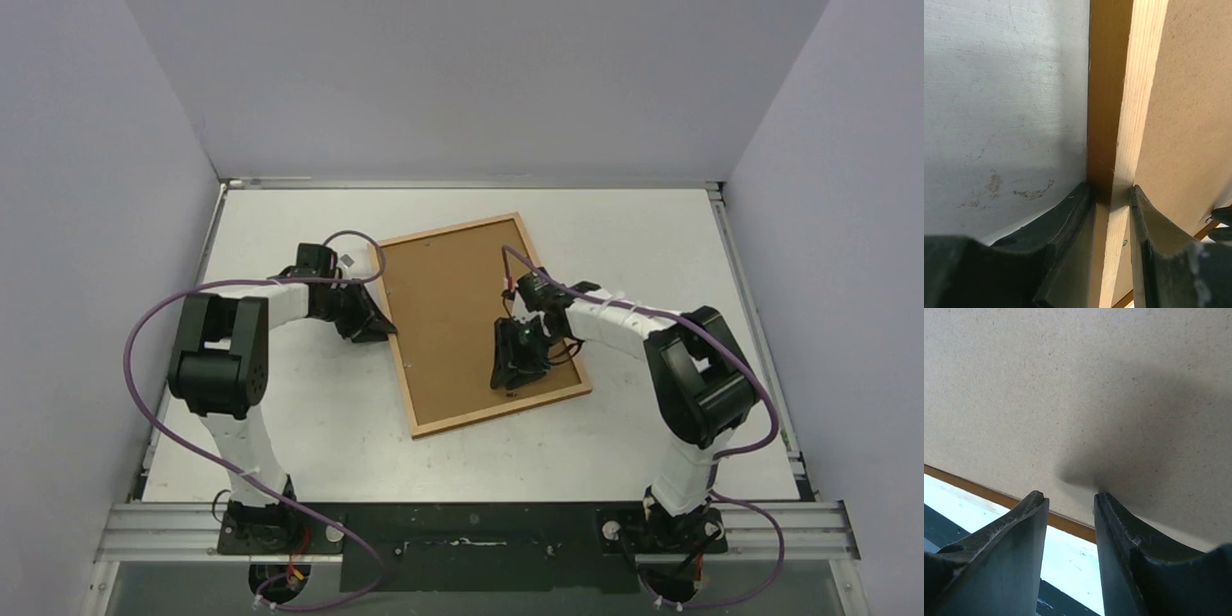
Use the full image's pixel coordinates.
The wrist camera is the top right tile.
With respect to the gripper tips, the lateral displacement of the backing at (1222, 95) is 7 cm to the right.
